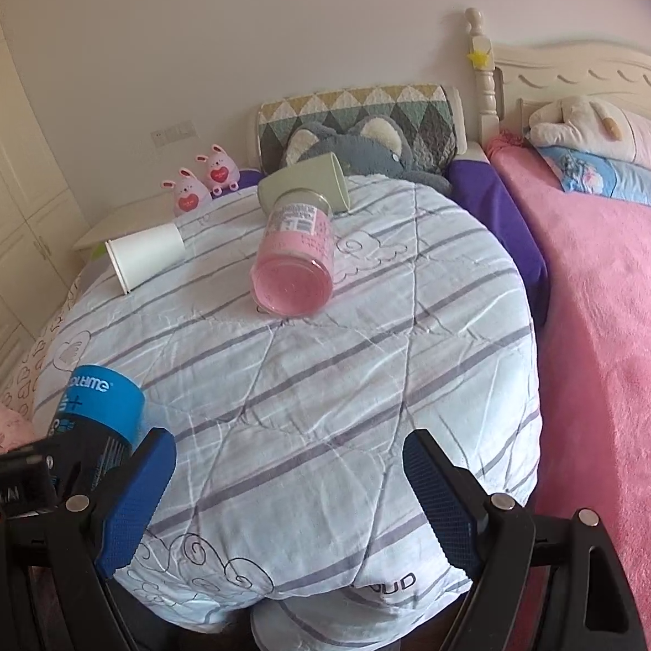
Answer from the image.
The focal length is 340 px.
The blue-black CoolTowel can and the striped quilt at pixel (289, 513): which of them is farther from the lens?
blue-black CoolTowel can
How wide does the pink bottle at pixel (293, 271) measure (cm)? Just the number.
6.0
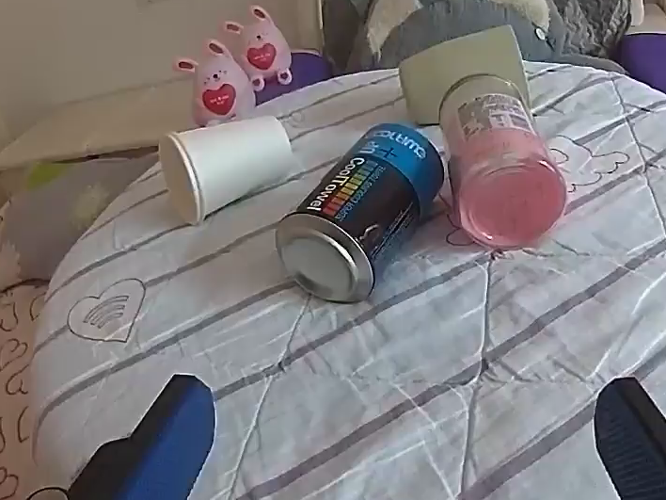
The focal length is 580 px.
The blue can and the white cup: which of them is farther from the lens?
white cup
How wide does the blue can measure (cm)? Just the number.
5.7
